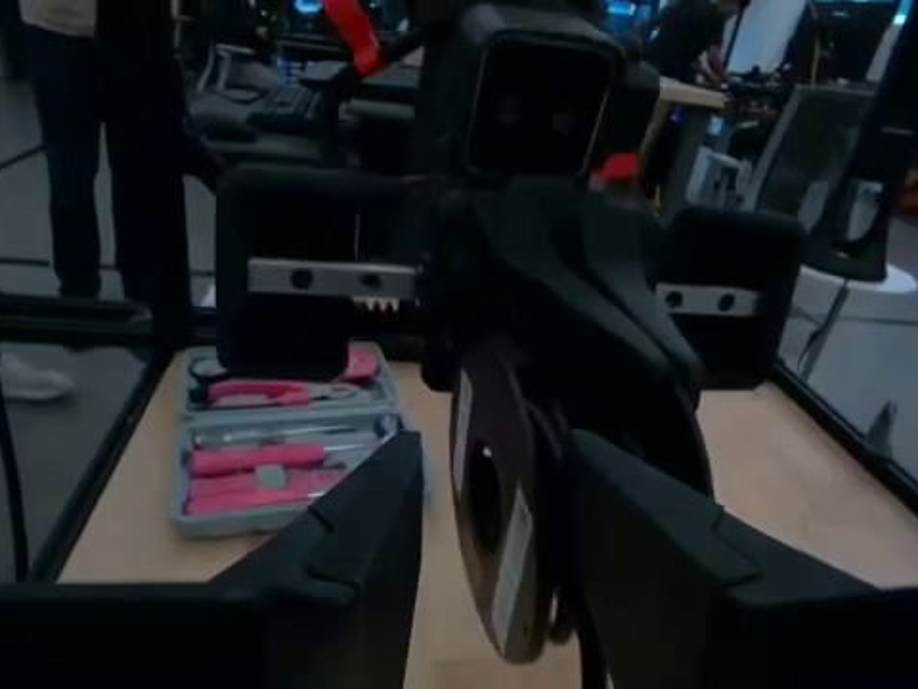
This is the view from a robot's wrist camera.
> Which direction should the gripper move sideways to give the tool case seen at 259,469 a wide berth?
Right.
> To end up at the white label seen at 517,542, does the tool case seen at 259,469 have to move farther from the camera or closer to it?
Closer.
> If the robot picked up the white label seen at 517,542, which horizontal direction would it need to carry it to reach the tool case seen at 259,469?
Left.
